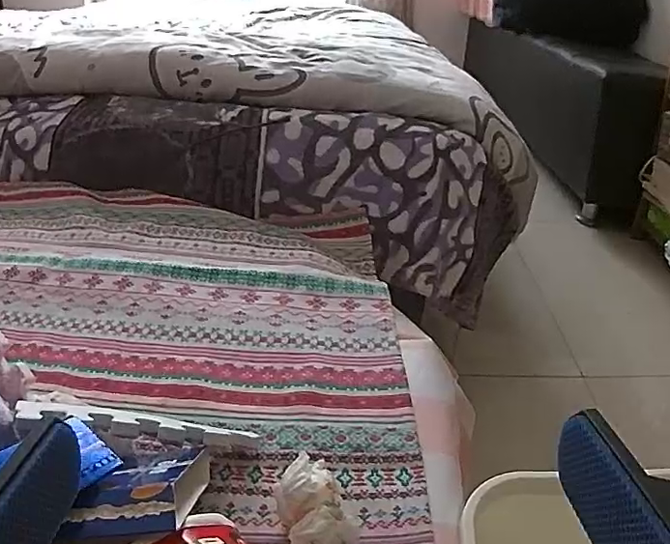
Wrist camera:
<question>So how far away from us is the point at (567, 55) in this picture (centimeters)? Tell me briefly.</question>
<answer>140 centimeters or so.</answer>
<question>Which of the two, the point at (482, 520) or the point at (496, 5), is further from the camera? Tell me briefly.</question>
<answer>Probably the point at (496, 5).</answer>
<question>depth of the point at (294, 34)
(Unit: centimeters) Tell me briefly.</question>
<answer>I'd estimate 95 centimeters.</answer>
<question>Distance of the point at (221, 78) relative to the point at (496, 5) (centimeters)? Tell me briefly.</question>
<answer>Roughly 153 centimeters in a straight line.</answer>
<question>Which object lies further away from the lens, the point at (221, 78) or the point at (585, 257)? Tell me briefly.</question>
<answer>Farther: the point at (585, 257)</answer>
